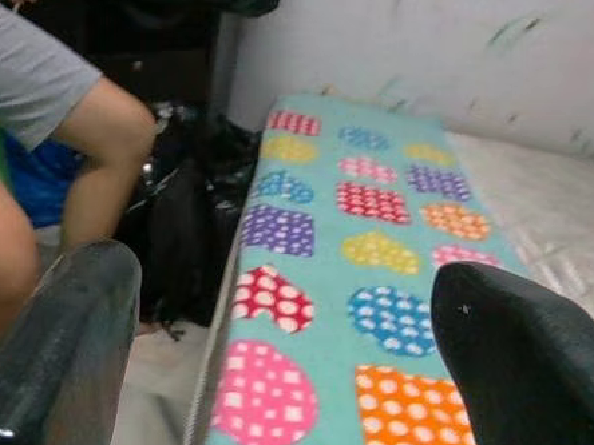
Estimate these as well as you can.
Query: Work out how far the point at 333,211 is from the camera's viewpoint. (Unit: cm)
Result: 88.8 cm
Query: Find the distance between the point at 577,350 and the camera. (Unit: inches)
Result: 2.7 in
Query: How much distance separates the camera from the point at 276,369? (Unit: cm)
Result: 54.1 cm
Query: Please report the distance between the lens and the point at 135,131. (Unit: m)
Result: 0.877 m
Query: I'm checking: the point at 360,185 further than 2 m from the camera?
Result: no
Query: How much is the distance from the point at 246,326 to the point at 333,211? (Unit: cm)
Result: 34.8 cm
